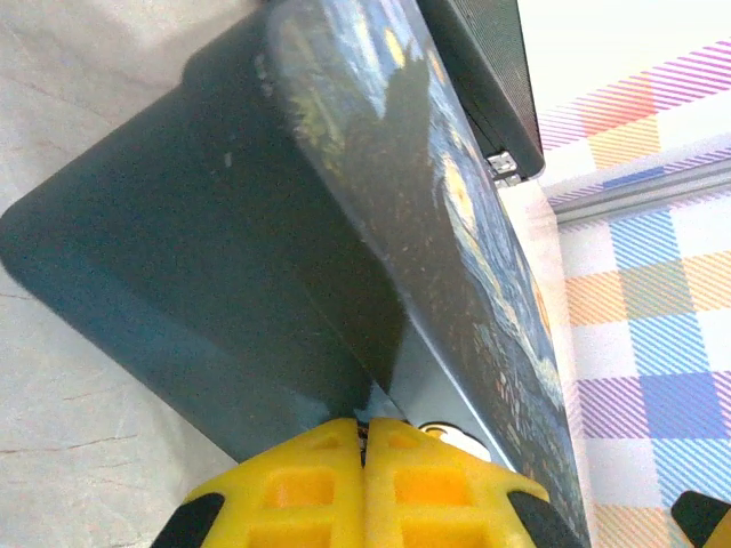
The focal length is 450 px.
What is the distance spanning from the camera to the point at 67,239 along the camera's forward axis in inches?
3.47

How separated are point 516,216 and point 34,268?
50.4cm

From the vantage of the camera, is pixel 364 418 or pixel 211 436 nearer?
pixel 364 418

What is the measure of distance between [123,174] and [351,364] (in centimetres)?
5.2

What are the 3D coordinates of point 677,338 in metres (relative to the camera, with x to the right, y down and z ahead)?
(0.466, 0.092, 0.649)

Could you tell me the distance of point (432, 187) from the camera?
10.0cm

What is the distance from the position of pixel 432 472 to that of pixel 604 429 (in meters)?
0.711

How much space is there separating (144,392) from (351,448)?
0.077 meters

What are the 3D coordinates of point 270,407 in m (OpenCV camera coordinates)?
(-0.022, 0.032, 0.109)

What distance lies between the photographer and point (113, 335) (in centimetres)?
10.8

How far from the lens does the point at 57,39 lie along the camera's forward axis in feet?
0.408

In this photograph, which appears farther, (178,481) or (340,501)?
(178,481)

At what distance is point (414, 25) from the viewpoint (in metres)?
0.131

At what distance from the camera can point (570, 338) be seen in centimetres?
66.2

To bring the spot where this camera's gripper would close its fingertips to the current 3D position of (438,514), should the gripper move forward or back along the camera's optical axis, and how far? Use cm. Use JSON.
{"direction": "back", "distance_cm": 3.4}

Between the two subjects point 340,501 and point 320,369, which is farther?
point 320,369

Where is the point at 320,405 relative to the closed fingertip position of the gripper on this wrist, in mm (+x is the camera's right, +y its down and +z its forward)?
(-9, -6, 8)

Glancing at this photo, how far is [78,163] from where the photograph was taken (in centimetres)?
7.9

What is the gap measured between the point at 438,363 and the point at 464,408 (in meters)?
0.013

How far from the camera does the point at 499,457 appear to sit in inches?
3.65

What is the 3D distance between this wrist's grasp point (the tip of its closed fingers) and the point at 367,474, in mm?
25

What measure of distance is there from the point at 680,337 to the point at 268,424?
72.8 cm

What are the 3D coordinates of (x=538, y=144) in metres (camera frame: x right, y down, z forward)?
(0.142, -0.103, 0.352)

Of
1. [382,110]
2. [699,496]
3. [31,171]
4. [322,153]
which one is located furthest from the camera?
[699,496]

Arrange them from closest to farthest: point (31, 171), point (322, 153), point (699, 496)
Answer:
1. point (322, 153)
2. point (31, 171)
3. point (699, 496)

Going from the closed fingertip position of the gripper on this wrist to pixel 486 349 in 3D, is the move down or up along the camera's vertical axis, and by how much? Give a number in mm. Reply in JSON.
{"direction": "up", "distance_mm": 18}

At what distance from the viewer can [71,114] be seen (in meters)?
0.123
